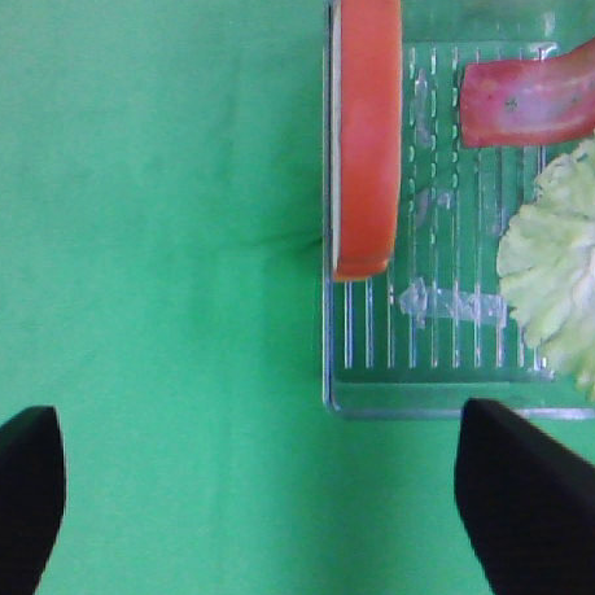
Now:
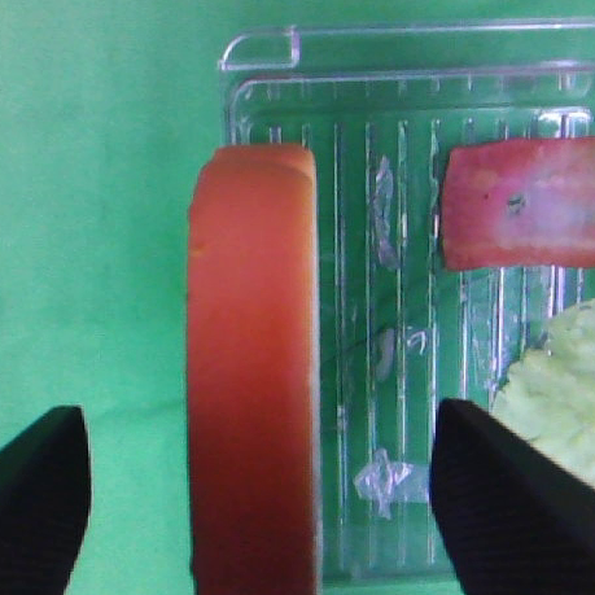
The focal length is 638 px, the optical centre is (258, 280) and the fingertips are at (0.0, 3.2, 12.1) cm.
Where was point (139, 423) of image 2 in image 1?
[246, 252]
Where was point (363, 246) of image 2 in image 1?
[407, 131]
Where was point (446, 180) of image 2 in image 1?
[463, 86]
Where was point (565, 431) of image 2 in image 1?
[551, 258]
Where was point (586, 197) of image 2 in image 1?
[557, 95]
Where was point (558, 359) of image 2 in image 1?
[543, 207]
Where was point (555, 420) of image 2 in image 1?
[544, 252]
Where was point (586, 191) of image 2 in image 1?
[557, 91]
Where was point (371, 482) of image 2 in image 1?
[411, 301]
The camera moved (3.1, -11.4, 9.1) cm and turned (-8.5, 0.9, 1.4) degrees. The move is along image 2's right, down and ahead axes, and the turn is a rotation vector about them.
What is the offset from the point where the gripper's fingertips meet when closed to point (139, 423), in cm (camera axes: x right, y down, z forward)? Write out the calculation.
Same point in image 1: (246, 252)
Lens distortion: small
Corrected for the turn = (246, 252) rotated by (8.5, -0.9, -1.4) degrees = (234, 156)
Shift in y = 156 − 423 = -267 px
Pixels from centre = 156 − 280 = -124 px
Depth = (focal length × move down − pixels from centre × move ahead) / shift = (638 × (-11.4) − (-124) × 9.1) / (-267) = (-7273.2 − (-1128.4)) / (-267) = -6144.8 / (-267) = 23.0 cm
Right of the camera = (x − centre x) × depth / focal length = (139 − 258) × 23.0 / 638 = -4.3 cm
Down from the camera = (y − centre y) × depth / focal length = (423 − 280) × 23.0 / 638 = 5.2 cm
Offset = (right, down, depth) − fingertips = (-4.3, 5.2, 23.0) − (0.0, 3.2, 12.1) = (-4.3, 2.0, 10.9) cm
Would the fingertips close on that exact spot? no
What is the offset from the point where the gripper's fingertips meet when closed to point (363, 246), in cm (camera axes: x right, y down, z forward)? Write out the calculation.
Same point in image 1: (407, 131)
Lens distortion: small
Corrected for the turn = (407, 131) rotated by (8.5, -0.9, -1.4) degrees = (398, 24)
Shift in y = 24 − 246 = -222 px
Pixels from centre = 24 − 280 = -256 px
Depth = (focal length × move down − pixels from centre × move ahead) / shift = (638 × (-11.4) − (-256) × 9.1) / (-222) = (-7273.2 − (-2329.6)) / (-222) = -4943.6 / (-222) = 22.3 cm
Right of the camera = (x − centre x) × depth / focal length = (363 − 258) × 22.3 / 638 = 3.7 cm
Down from the camera = (y − centre y) × depth / focal length = (246 − 280) × 22.3 / 638 = -1.2 cm
Offset = (right, down, depth) − fingertips = (3.7, -1.2, 22.3) − (0.0, 3.2, 12.1) = (3.7, -4.4, 10.2) cm
Would the fingertips close on that exact spot? no
